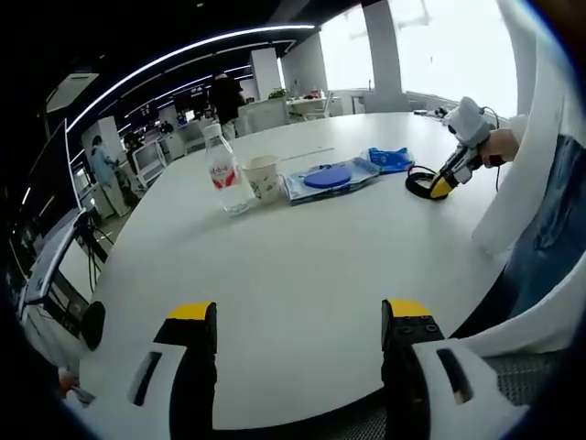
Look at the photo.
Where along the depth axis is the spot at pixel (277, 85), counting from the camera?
4.988 m
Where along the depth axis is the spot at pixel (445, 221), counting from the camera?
0.263 m
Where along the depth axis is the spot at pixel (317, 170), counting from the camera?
0.457 m
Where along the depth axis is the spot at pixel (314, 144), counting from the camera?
0.666 m
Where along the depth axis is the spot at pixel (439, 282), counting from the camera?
0.184 m
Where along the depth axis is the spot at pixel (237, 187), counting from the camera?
0.343 m
